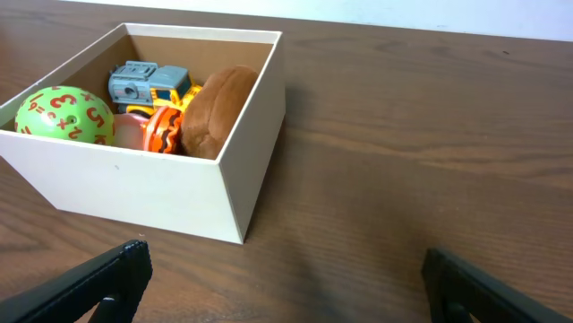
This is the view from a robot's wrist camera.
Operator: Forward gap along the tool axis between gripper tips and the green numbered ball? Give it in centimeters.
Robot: About 13.7 cm.
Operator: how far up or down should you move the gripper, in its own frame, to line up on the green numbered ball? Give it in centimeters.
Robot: Up 1.4 cm.
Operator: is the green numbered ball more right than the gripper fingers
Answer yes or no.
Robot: No.
